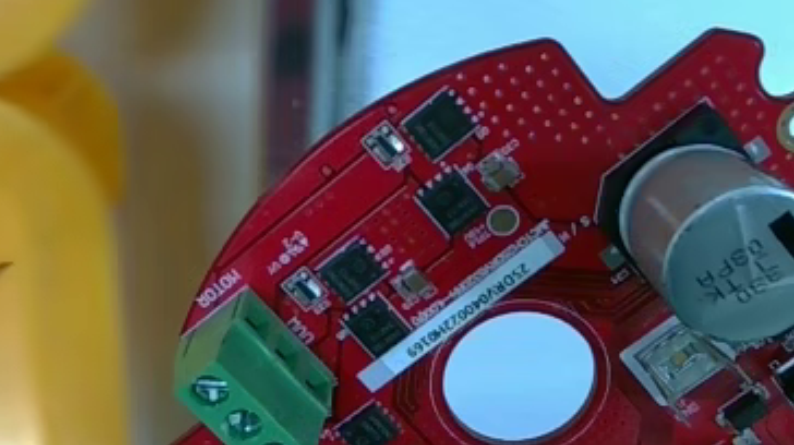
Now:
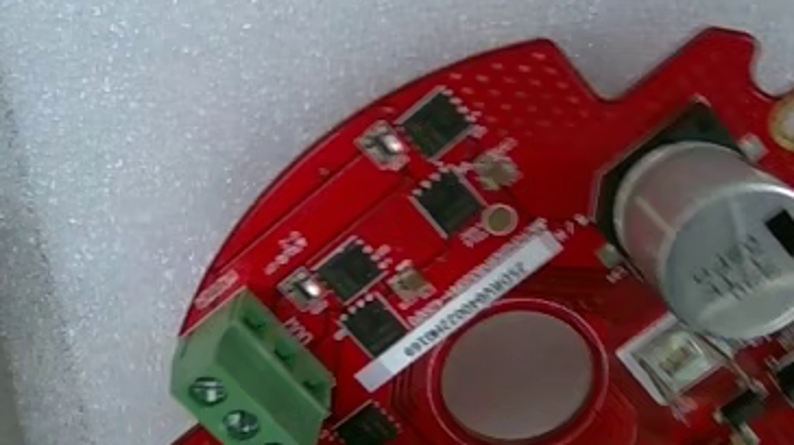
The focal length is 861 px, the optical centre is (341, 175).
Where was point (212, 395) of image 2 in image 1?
moved
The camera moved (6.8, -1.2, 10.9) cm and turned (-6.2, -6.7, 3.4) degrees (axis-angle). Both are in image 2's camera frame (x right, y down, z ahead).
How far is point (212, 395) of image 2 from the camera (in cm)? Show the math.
Match in image 1: it moved, so can't triangulate
Depth ≈ 10.0 cm
